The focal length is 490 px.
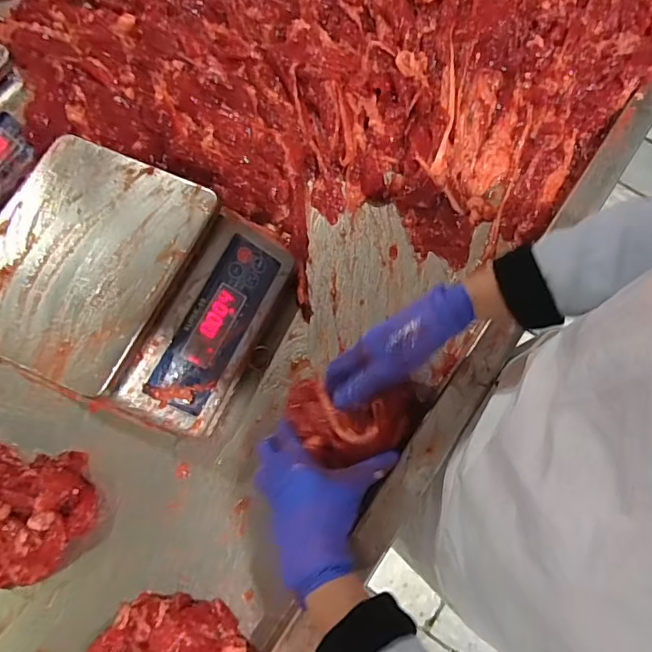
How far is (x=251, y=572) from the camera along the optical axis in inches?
19.99

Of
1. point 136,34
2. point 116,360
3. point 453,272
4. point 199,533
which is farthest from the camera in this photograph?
point 136,34

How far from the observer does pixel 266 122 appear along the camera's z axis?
616mm

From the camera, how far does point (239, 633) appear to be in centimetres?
48.2

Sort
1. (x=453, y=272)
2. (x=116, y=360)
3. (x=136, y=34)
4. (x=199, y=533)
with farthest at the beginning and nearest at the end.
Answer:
1. (x=136, y=34)
2. (x=453, y=272)
3. (x=199, y=533)
4. (x=116, y=360)

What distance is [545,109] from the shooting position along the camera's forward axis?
1.988ft

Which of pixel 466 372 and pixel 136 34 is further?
pixel 136 34

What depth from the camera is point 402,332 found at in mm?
428

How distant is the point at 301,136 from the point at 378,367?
338mm

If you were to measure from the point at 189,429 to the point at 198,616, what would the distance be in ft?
0.557

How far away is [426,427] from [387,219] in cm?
26.2

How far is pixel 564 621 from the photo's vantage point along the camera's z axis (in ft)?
0.665

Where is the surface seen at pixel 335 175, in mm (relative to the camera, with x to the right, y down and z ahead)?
(15, -191, 622)

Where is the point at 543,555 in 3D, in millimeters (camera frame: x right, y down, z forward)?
(107, 111, 231)

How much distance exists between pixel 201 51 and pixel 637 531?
0.643 m

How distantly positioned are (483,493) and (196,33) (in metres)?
0.600

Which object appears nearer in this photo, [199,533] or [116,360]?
[116,360]

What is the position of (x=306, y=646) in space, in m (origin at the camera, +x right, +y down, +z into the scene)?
(-0.014, 0.284, 0.450)

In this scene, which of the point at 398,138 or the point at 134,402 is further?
the point at 398,138

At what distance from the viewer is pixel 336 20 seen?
24.73 inches

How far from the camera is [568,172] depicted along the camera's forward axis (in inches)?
22.70

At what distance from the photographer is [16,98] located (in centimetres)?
59.8

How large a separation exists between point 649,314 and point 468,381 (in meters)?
0.295
